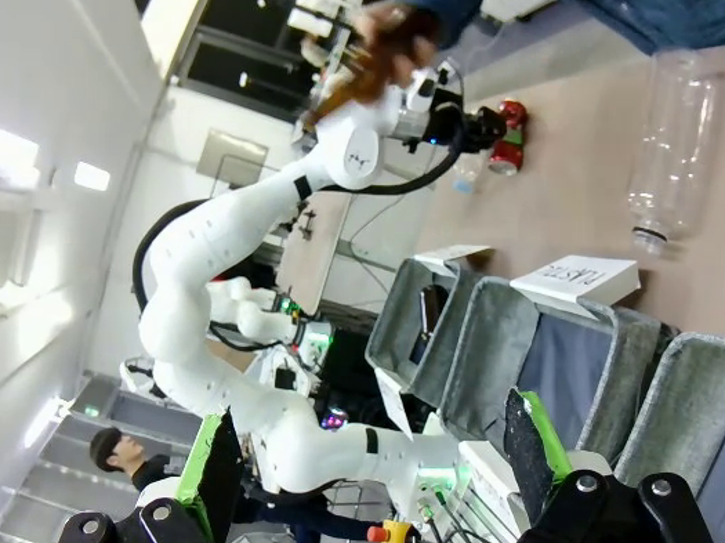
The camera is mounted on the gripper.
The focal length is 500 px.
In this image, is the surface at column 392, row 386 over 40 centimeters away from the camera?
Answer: yes
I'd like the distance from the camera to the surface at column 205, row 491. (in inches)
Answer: ~4.2 inches
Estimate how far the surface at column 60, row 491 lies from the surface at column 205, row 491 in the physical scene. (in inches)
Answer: ~175.8 inches
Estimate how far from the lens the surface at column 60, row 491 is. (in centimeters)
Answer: ~337.8 centimeters
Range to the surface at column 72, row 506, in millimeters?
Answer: ~3248 millimeters
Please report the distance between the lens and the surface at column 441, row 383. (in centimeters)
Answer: ~75.3 centimeters
